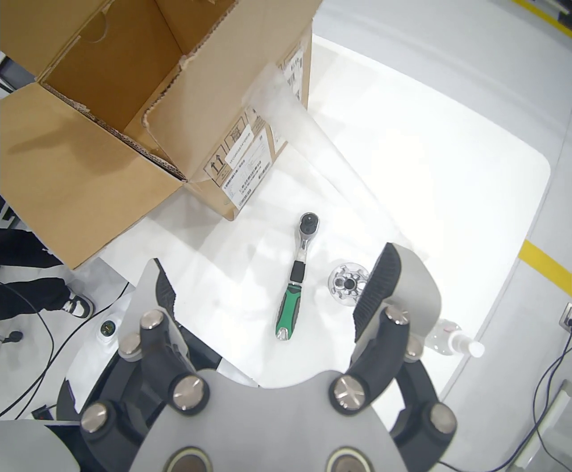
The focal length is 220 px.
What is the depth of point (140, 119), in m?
0.411
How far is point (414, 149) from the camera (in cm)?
36.1
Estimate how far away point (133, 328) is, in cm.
8.2
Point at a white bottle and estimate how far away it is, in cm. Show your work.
Pixel: (447, 339)
Opposite edges: (450, 354), (462, 330)
Size in the image = √((462 - 450)² + (354 - 330)²) = 27 px
Physical size ≈ 2.8 cm
Depth = focal length · physical size / size in the image = 220 · 2.8 / 27 = 22.8 cm
